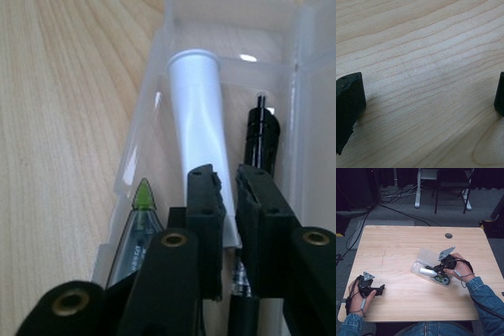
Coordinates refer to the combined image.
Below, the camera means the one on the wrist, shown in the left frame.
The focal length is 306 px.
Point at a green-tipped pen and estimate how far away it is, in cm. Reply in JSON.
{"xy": [142, 210], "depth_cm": 12.1}
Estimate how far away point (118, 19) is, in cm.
18.1
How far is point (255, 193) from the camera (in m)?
0.086
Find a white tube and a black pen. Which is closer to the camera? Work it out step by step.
White tube: pixel (201, 119), depth ≈ 11.9 cm
Black pen: pixel (262, 137), depth ≈ 14.3 cm
Compare the depths: 11.9 < 14.3
Answer: white tube
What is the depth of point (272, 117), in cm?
14.7
